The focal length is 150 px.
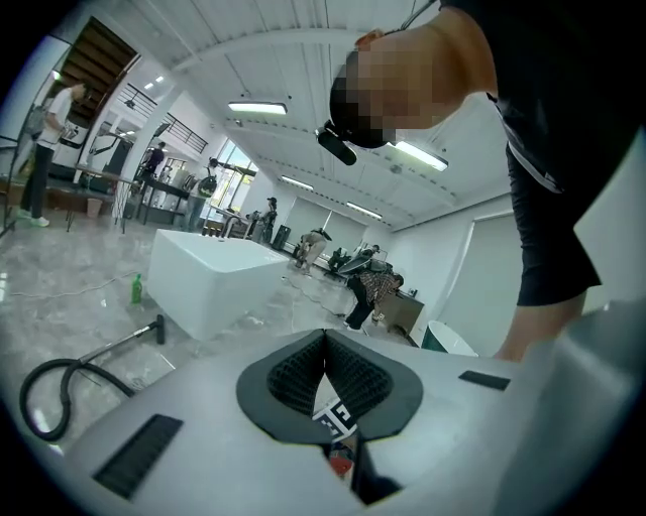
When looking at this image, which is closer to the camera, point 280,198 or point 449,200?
point 449,200

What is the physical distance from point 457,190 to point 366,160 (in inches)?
70.89

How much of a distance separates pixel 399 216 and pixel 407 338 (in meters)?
3.395

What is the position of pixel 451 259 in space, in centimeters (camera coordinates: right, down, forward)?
(237.5, 4.4, 234.3)

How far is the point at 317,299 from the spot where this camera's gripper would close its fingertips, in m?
2.767

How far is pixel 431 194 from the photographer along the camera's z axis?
241.9 centimetres

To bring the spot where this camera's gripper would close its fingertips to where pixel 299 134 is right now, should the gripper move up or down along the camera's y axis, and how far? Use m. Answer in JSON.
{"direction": "up", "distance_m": 2.464}

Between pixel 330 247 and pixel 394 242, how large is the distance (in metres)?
2.314

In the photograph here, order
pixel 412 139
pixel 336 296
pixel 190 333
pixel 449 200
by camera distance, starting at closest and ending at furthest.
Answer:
1. pixel 190 333
2. pixel 412 139
3. pixel 449 200
4. pixel 336 296

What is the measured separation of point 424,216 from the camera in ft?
11.833

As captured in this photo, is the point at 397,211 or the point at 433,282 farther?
the point at 397,211

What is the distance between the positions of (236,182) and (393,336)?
24.693 ft

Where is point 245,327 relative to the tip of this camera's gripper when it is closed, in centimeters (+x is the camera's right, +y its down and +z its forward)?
(-72.8, 60.0, 115.2)

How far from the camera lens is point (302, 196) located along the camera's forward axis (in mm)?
5386

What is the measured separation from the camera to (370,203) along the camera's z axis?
14.517 ft

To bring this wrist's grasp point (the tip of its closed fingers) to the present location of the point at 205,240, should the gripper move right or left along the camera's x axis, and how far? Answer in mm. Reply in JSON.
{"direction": "left", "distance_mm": 1123}

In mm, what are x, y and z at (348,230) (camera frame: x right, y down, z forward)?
(921, -973, 5419)

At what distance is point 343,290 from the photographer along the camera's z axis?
4.333 metres

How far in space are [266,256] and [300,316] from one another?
894 millimetres

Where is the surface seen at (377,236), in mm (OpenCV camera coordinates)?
(1868, -726, 5119)

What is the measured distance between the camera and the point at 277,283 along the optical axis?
206.9cm

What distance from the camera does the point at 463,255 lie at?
212.6 centimetres

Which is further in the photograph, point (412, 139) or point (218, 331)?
point (412, 139)

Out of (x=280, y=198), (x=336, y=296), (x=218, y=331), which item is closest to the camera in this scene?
(x=218, y=331)

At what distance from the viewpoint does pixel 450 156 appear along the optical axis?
159.3 cm

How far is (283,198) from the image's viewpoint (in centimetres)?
532.2

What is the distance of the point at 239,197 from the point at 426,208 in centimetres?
659.2
